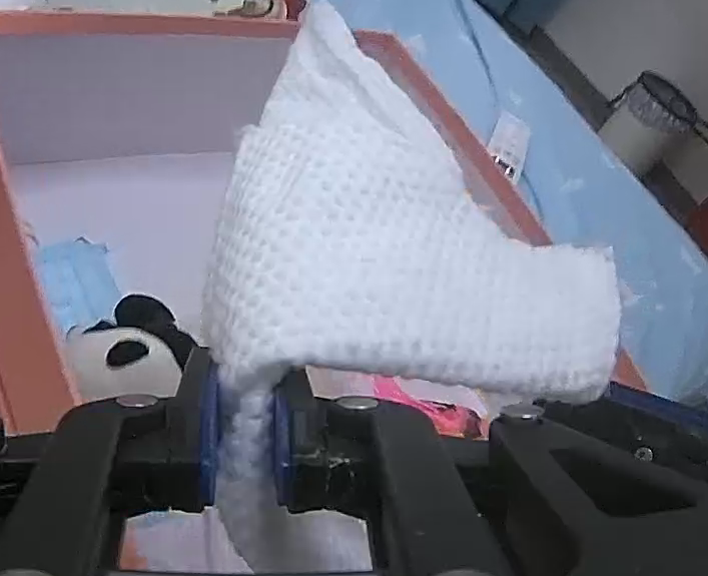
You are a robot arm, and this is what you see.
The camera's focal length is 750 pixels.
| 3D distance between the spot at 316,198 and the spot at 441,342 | 3.9cm |
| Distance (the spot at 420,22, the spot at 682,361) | 48.0cm |
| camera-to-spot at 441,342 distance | 14.1cm |
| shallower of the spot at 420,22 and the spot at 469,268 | The spot at 469,268 |
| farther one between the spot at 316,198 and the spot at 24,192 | The spot at 24,192 |
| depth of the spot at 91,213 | 44.7cm |
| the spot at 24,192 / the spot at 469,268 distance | 36.2cm |
